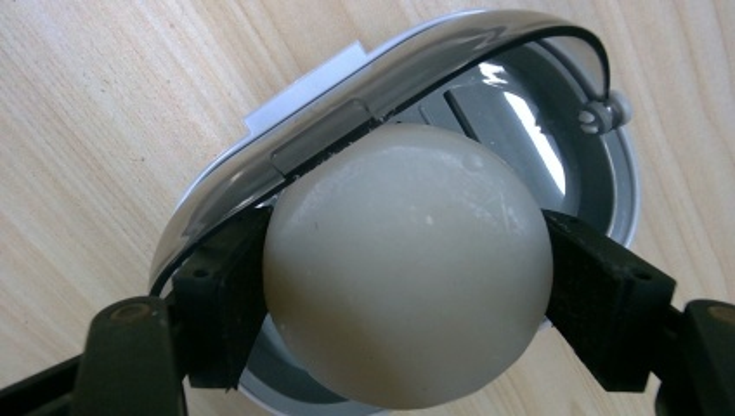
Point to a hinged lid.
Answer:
(555,156)

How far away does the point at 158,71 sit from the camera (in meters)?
0.13

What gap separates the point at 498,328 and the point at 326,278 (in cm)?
3.8

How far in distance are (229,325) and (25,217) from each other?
0.12m

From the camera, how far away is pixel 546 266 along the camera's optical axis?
0.265 ft

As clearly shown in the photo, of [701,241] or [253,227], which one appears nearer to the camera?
[253,227]

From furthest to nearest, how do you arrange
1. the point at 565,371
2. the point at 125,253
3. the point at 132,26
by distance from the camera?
1. the point at 565,371
2. the point at 125,253
3. the point at 132,26

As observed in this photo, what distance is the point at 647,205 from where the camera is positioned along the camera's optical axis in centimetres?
15.7

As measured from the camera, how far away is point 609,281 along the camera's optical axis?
69mm

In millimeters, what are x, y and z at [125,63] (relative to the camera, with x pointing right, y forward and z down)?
(-82, 127, -49)

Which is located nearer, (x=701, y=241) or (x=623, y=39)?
(x=623, y=39)

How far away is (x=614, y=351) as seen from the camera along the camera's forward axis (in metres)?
0.07

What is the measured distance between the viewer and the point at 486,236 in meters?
0.07

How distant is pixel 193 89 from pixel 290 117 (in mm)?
35

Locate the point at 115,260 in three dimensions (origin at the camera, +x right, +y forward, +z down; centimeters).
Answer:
(-9.8, 14.6, 2.1)

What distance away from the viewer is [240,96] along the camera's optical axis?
0.13 meters

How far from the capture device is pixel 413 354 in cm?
7.9

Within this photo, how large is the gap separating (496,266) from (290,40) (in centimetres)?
10.2
